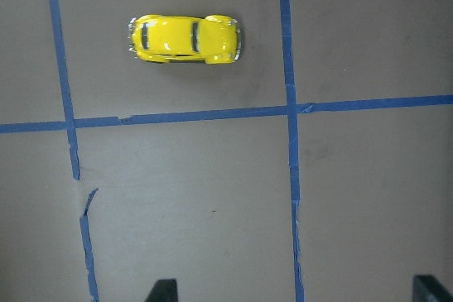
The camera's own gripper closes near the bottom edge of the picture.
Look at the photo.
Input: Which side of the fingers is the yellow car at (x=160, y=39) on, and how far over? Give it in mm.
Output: 116 millimeters left
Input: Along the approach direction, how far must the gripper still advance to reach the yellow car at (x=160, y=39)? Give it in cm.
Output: roughly 23.5 centimeters
